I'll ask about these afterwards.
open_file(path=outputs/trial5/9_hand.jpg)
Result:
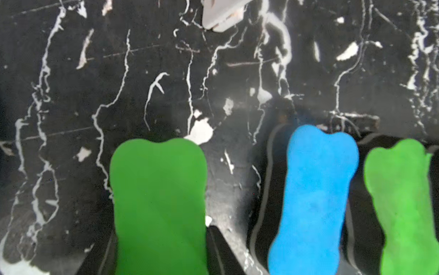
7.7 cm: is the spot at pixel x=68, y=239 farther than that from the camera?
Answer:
yes
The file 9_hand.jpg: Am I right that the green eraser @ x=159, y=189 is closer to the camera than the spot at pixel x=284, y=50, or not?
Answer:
yes
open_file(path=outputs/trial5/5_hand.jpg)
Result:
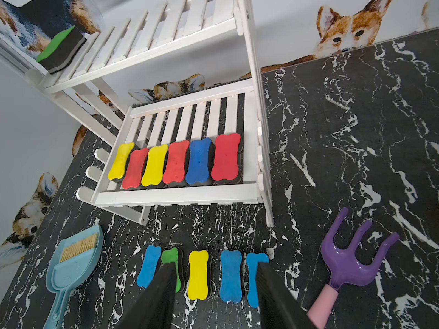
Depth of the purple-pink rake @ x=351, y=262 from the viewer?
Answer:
The purple-pink rake @ x=351, y=262 has a depth from the camera of 27.0 cm.
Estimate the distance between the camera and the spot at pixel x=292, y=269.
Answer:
The spot at pixel x=292, y=269 lies at roughly 29.7 cm from the camera.
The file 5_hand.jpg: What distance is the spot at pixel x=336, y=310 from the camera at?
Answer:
The range from the camera to the spot at pixel x=336, y=310 is 26.0 cm.
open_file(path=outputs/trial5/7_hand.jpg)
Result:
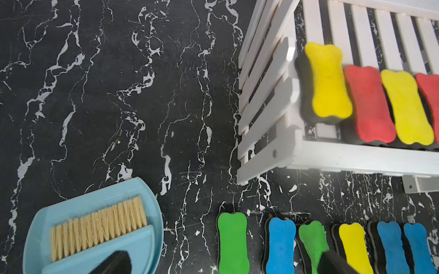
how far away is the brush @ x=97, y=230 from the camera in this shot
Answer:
The camera depth at the brush @ x=97, y=230 is 24.0 cm.
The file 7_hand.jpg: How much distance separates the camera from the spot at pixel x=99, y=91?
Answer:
The image puts the spot at pixel x=99, y=91 at a depth of 30.7 cm.
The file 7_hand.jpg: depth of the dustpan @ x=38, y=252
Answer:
The dustpan @ x=38, y=252 has a depth from the camera of 22.7 cm.
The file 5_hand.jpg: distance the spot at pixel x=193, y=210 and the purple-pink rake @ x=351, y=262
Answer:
The segment joining the spot at pixel x=193, y=210 and the purple-pink rake @ x=351, y=262 has a length of 28.6 cm.
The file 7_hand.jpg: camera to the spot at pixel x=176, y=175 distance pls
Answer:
The camera depth at the spot at pixel x=176, y=175 is 28.1 cm.
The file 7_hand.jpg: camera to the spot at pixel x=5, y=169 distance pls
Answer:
From where the picture was taken, the spot at pixel x=5, y=169 is about 25.9 cm away.
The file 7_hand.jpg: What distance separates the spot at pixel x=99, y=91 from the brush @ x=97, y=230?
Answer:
The distance separating the spot at pixel x=99, y=91 and the brush @ x=97, y=230 is roughly 18.4 cm.
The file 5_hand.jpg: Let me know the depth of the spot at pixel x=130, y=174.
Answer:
The estimated depth of the spot at pixel x=130, y=174 from the camera is 30.2 cm.
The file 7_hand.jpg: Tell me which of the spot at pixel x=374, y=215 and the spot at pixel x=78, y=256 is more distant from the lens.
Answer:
Looking at the spot at pixel x=374, y=215 and the spot at pixel x=78, y=256, the one further back is the spot at pixel x=374, y=215.
